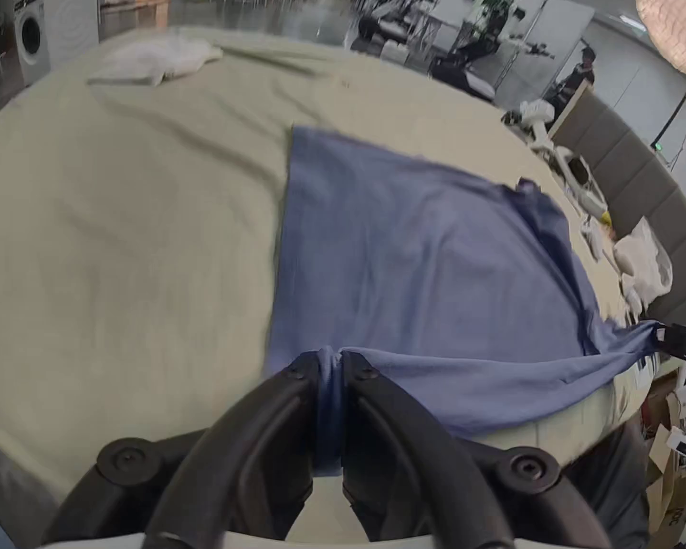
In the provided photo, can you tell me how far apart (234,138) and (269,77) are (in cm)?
24.7

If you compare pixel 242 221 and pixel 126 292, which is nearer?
pixel 126 292

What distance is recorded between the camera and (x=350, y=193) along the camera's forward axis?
32.2cm

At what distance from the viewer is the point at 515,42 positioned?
149.2cm

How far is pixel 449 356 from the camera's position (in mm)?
257

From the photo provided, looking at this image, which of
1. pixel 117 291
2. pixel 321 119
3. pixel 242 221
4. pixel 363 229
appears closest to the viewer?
pixel 117 291

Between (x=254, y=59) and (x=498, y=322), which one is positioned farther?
(x=254, y=59)

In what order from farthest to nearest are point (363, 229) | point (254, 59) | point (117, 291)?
point (254, 59), point (363, 229), point (117, 291)

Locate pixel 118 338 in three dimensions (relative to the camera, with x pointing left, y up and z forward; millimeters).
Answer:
(184, -59, 170)

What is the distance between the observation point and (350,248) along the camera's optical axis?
281 mm

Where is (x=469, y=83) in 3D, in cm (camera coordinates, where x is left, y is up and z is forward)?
(-123.1, 176.6, 194.1)

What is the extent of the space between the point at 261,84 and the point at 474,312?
52.4cm

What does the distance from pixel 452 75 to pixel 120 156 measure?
275.3 cm

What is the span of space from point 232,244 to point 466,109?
865mm

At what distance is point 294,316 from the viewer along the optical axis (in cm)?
23.1

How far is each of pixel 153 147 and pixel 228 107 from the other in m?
0.147

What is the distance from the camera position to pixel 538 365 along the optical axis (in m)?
0.250

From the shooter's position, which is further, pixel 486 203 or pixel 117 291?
pixel 486 203

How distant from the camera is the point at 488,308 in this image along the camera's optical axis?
30.5 centimetres

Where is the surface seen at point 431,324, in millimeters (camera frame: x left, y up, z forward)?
(-91, -53, 269)

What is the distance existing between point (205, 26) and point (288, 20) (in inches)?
54.01

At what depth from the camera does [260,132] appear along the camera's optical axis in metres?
0.336

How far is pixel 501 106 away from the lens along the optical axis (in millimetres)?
2544
